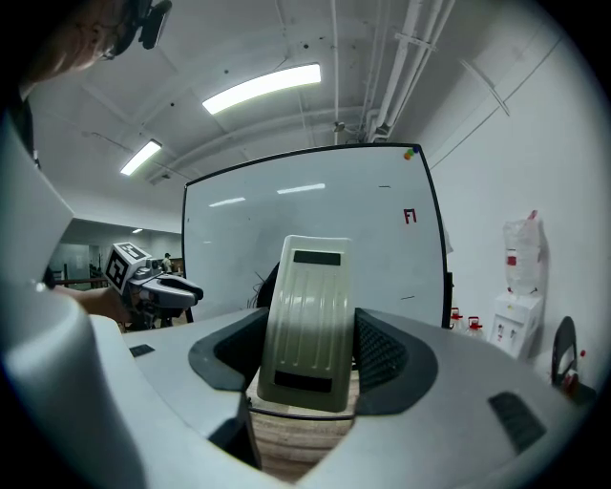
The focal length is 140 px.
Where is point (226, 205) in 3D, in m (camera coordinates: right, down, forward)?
(-0.362, -0.157, 0.589)

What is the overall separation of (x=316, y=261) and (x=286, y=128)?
2.900 meters

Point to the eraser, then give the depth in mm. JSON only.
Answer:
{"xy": [310, 314], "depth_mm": 85}

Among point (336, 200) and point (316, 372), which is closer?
point (316, 372)

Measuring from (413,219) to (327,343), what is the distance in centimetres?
59.3

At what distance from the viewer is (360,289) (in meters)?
0.498

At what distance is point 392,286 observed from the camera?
48.3 centimetres

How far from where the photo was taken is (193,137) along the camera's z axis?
197.2 centimetres

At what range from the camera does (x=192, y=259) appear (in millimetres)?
600

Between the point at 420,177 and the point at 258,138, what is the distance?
284.3 centimetres

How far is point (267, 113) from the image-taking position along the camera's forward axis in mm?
1864

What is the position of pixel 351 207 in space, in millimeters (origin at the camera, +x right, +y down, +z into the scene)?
(167, -125, 521)

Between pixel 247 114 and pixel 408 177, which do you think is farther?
pixel 247 114

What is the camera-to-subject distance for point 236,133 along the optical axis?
209.5 cm

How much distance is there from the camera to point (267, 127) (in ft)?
6.946

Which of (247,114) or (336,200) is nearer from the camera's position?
(336,200)

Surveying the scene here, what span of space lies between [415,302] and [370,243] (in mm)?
305

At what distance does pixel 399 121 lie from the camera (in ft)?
5.695
